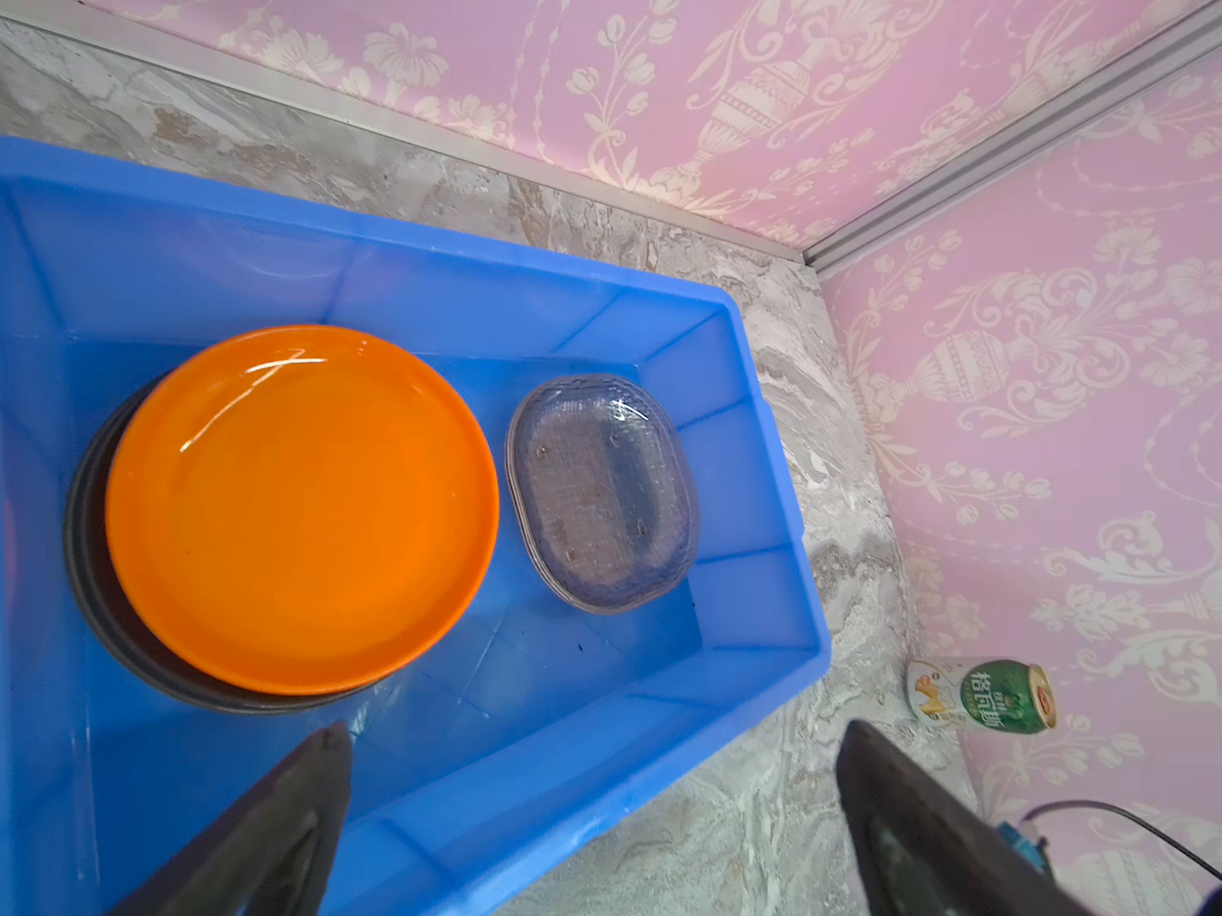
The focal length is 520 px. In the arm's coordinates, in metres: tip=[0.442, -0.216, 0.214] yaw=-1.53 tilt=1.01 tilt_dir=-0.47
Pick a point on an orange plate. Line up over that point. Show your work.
Orange plate: pixel (304, 479)
Where the gripper would land: (330, 704)
Gap right in the picture ≈ -0.030 m
Gap up in the picture ≈ 0.088 m
Picture right, in the arm's axes = (cos(yaw), sin(yaw)) = (cos(-1.53), sin(-1.53)) = (0.041, -0.999)
Picture up, in the arm's axes = (-sin(yaw), cos(yaw)) = (0.999, 0.041)
Move = gap right * picture right + gap up * picture up = -0.030 * (0.041, -0.999) + 0.088 * (0.999, 0.041) = (0.087, 0.034) m
Target = tip + move = (0.442, -0.216) + (0.087, 0.034) = (0.529, -0.182) m
Distance to move = sqrt(0.087^2 + 0.034^2) = 0.093 m
Lined up to begin with (within 0.02 m)? 0.093 >= 0.02, so no
